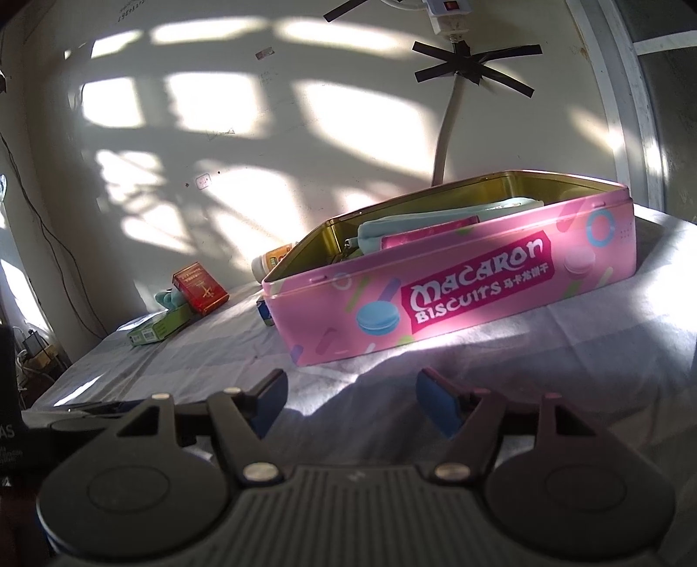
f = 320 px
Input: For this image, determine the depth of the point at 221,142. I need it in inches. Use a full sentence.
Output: Along the camera's viewing axis, the point at 221,142 is 19.7 in out.
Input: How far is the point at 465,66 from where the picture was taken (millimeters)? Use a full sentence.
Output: Measured from the camera, the point at 465,66 is 397 mm away.
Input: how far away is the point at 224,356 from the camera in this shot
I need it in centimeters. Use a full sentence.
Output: The z-distance from the camera to the point at 224,356 is 32.3 cm.
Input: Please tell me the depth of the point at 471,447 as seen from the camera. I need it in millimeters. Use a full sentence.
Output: Measured from the camera, the point at 471,447 is 65 mm away.
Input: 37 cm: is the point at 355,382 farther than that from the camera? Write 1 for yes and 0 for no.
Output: 0
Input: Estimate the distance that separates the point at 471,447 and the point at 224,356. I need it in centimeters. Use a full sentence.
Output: Going straight from the point at 471,447 to the point at 224,356 covers 30.9 cm.
